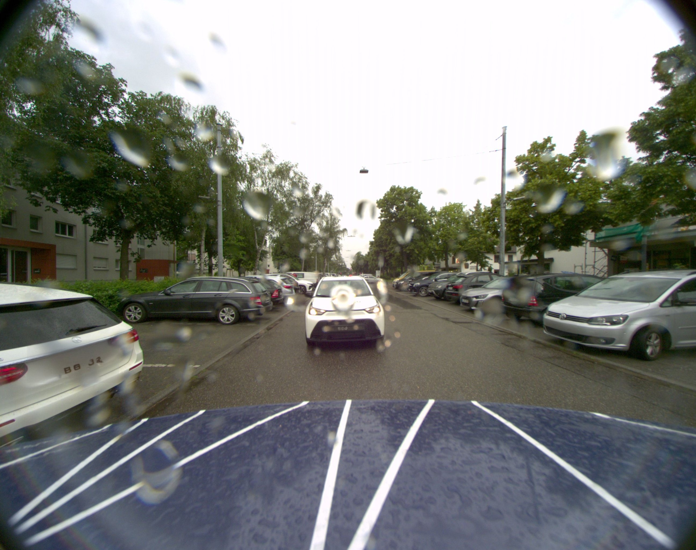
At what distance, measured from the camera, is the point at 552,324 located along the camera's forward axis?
558cm

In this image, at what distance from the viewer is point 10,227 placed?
16.4m

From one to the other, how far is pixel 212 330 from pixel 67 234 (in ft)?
80.8

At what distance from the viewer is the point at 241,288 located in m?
7.72

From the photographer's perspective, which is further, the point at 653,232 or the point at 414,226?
the point at 414,226

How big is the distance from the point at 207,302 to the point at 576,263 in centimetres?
3359

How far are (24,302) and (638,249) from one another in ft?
92.5

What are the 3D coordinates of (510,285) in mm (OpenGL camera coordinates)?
(5101, -231, -7737)

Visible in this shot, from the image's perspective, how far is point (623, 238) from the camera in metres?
17.8

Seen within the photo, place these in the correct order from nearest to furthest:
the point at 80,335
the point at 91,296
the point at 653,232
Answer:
the point at 80,335
the point at 91,296
the point at 653,232

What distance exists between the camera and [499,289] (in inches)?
316

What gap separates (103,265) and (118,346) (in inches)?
1237

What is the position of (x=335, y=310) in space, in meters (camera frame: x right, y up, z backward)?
(-0.29, -0.67, -5.06)

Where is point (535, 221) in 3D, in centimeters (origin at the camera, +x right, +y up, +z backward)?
(1223, 366, -1607)

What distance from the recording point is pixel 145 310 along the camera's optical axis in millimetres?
7027

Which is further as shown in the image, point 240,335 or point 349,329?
point 240,335

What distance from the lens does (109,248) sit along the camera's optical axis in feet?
83.5

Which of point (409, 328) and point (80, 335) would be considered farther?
point (409, 328)

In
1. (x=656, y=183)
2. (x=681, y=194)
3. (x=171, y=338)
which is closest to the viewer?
(x=171, y=338)

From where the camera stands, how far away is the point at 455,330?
747cm

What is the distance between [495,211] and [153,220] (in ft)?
86.7

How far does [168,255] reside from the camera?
33.2m

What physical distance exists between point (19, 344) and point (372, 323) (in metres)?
4.41
